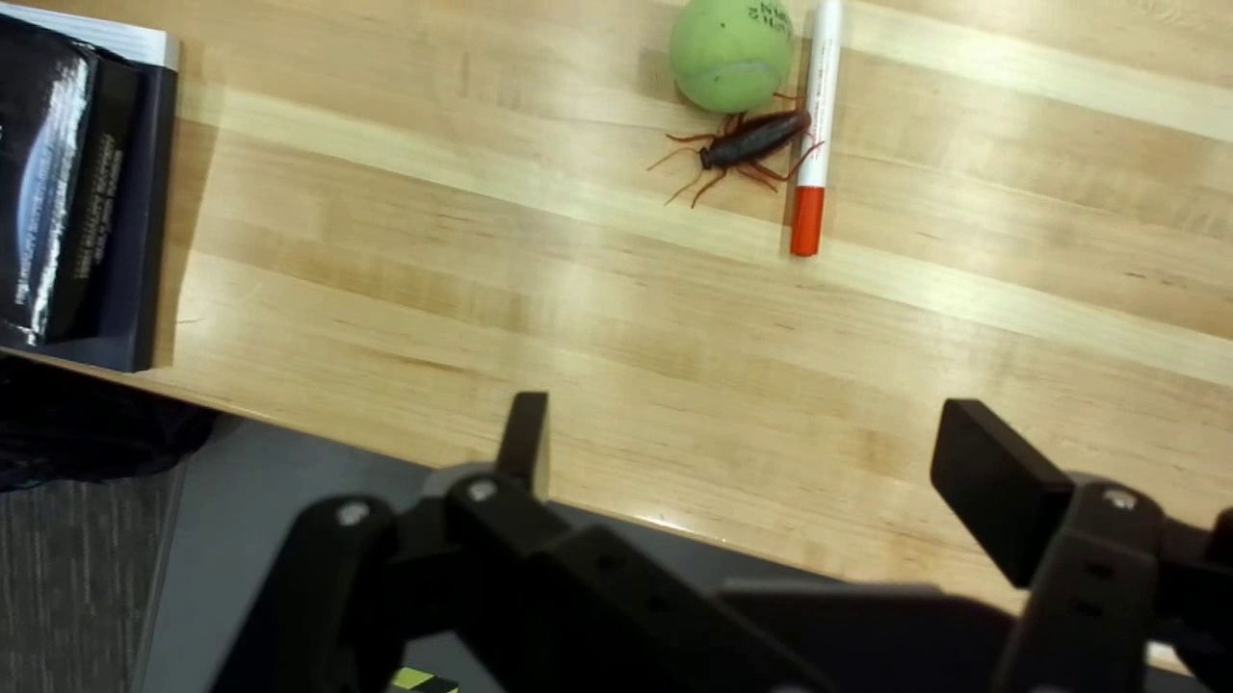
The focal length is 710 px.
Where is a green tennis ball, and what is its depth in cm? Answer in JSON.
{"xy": [729, 54], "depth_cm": 34.7}
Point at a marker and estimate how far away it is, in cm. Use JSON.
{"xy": [824, 54], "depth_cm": 38.7}
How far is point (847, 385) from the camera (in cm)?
42.8
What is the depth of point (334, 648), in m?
0.080
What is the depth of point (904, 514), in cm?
43.6
